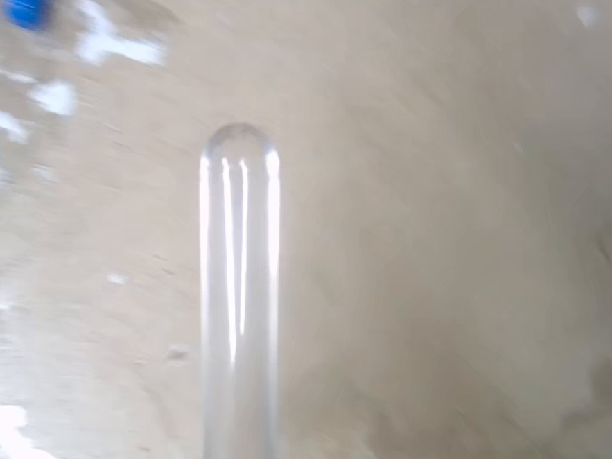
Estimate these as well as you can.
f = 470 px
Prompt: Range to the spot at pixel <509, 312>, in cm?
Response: around 20.4 cm

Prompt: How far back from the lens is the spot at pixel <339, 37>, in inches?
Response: around 8.3 in

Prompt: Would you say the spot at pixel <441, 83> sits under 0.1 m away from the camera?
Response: nope

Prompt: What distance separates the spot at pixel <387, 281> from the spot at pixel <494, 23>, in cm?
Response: around 11.7 cm

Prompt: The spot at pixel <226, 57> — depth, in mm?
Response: around 200 mm

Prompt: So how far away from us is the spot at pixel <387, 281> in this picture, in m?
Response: around 0.196 m

